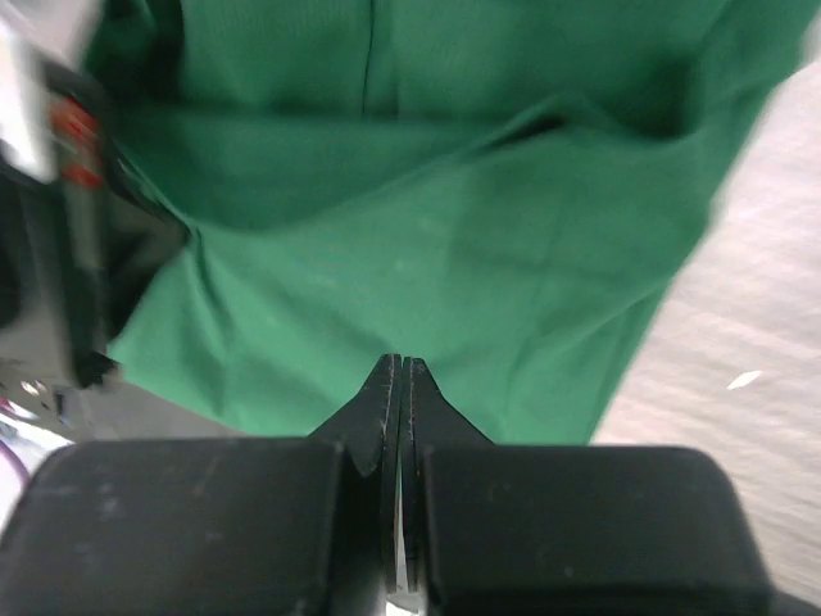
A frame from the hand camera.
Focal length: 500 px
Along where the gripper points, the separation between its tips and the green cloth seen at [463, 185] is 7.1 cm.
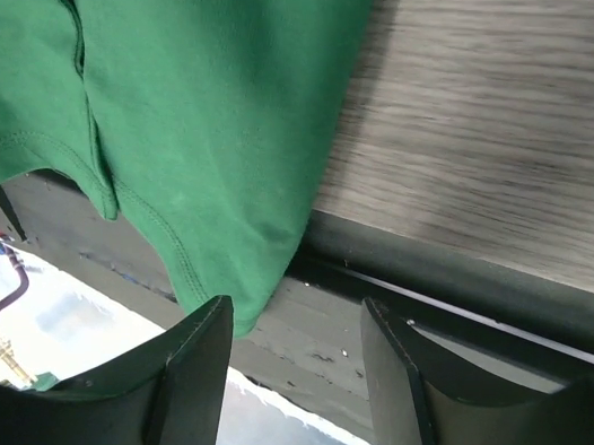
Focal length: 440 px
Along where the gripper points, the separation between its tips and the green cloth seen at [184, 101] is 4.4 cm.
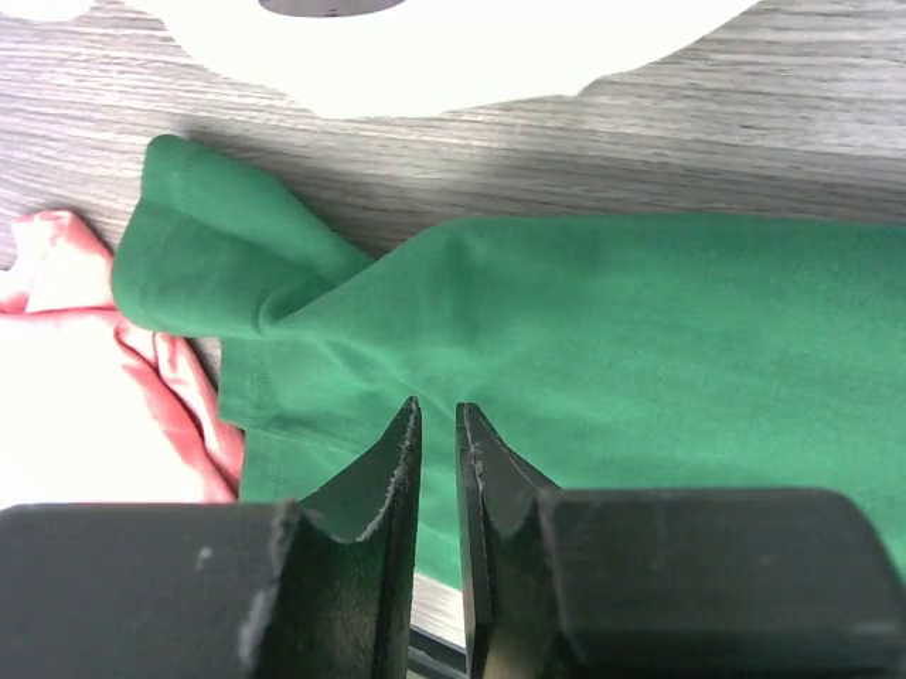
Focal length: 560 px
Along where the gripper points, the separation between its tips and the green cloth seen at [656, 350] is 0.8 cm.
